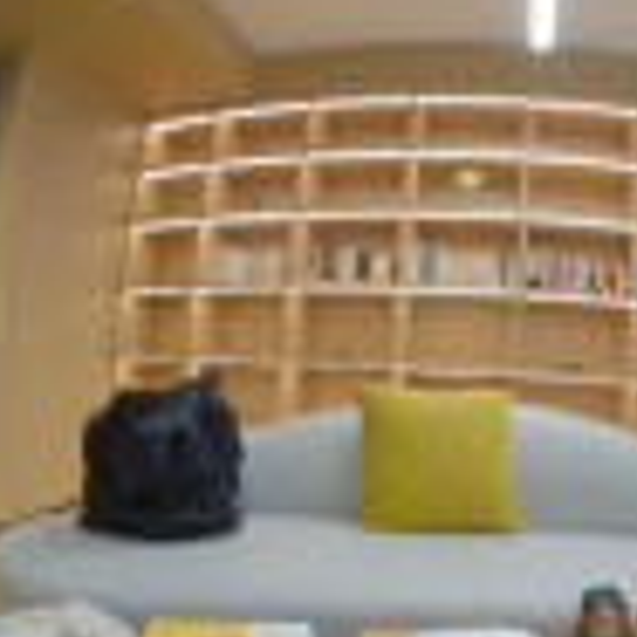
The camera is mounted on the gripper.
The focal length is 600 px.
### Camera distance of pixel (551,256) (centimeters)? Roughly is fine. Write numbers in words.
Two hundred seventy-nine centimetres.

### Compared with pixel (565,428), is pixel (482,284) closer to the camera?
No.

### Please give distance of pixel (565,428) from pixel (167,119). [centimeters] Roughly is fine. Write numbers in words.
Two hundred eighty-two centimetres.

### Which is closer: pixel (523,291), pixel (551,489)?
Pixel (551,489).

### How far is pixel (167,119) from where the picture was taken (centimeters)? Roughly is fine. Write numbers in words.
Three hundred thirty centimetres.

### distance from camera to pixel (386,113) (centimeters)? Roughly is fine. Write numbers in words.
Three hundred three centimetres.

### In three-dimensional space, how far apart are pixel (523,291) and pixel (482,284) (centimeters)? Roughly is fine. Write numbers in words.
Twenty-two centimetres.

